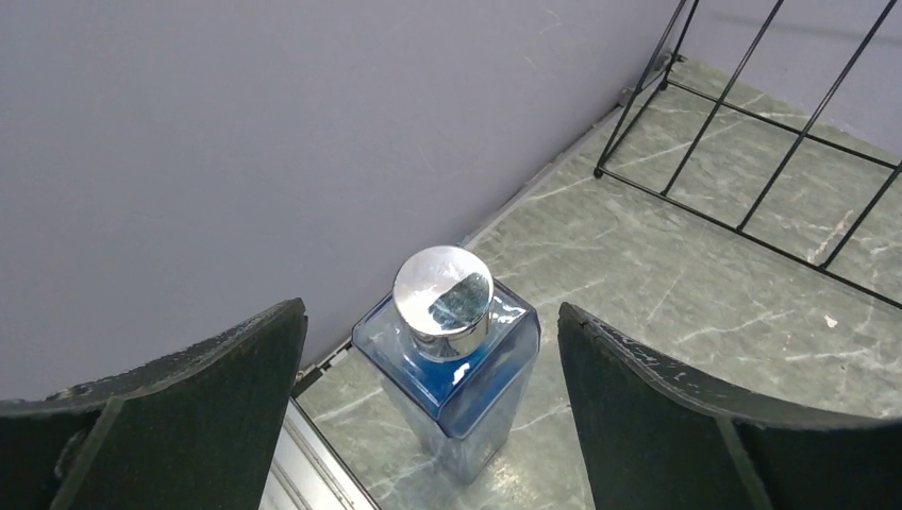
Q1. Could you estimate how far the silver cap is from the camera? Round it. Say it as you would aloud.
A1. Six inches

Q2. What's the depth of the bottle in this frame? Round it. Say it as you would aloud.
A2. Six inches

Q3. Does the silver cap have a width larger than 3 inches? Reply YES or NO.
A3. NO

